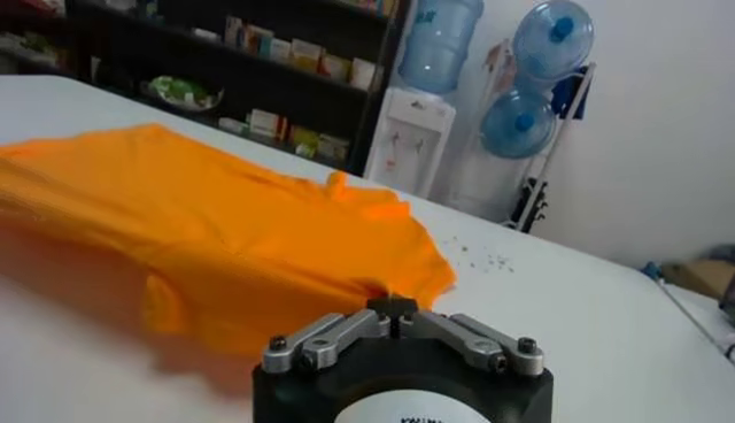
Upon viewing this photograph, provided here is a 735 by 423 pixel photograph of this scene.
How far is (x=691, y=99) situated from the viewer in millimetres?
1669

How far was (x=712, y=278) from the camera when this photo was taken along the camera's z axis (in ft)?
5.72

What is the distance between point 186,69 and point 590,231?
7.587 feet

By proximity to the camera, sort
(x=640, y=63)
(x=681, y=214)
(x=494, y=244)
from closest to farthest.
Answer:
(x=494, y=244)
(x=640, y=63)
(x=681, y=214)

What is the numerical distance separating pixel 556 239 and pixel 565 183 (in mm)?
312

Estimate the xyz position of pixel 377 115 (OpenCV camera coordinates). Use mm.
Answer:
(27, -474, 1834)

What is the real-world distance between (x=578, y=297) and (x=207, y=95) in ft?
6.76

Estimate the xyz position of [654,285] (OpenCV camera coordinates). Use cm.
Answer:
(48.6, 12.5, 64.1)

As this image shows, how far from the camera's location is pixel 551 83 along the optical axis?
4.659ft

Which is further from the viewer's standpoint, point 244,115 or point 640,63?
point 244,115

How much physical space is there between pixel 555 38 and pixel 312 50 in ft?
3.53

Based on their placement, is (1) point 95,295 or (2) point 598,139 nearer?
(1) point 95,295

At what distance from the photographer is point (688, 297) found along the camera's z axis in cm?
62.6

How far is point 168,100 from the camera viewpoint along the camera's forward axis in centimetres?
184.2

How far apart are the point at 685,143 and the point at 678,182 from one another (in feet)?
0.62

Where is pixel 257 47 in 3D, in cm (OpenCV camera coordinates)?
(-56.9, -82.4, 186.9)

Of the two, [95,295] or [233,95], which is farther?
[233,95]

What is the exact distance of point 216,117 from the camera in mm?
2047

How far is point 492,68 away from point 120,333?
1.56 metres

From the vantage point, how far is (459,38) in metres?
1.48

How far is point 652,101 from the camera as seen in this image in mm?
1698

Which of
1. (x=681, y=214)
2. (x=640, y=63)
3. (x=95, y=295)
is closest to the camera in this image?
(x=95, y=295)

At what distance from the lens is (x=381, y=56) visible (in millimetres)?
1579
